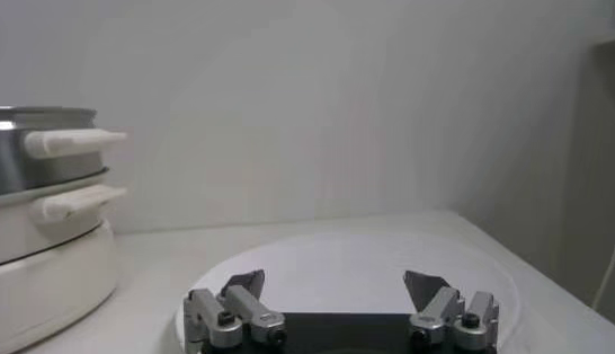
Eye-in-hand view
Depth to pixel (492, 44), please. In centimetres, please. Digits only. 62.6
If you measured straight from pixel (23, 268) to pixel (492, 44) with a ruler, what would you get? In centimetres, please. Digits only. 71.4
How far into the scene is pixel (510, 124), counting from the camera? In centimetres, please. Digits only. 65.0
Pixel (374, 98) or pixel (23, 268), which one's closer? pixel (23, 268)
